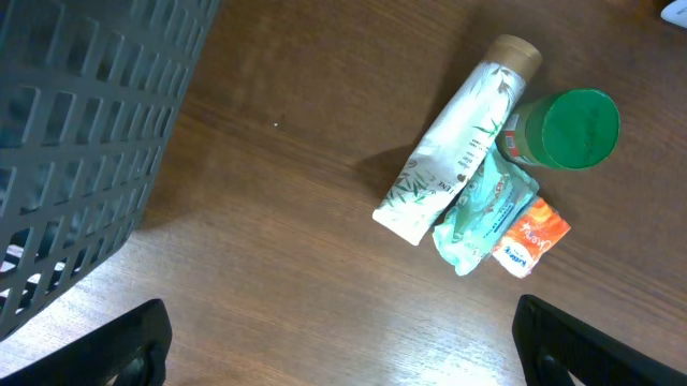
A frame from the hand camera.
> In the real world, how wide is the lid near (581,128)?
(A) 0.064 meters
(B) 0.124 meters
(A)
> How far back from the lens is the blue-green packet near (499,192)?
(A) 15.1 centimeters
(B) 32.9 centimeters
(B)
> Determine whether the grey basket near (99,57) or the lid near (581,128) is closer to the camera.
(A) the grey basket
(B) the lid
(A)
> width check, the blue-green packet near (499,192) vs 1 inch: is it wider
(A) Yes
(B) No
(A)
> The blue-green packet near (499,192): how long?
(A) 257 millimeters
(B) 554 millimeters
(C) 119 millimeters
(C)
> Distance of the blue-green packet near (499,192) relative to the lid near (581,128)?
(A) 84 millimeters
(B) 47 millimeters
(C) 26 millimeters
(A)
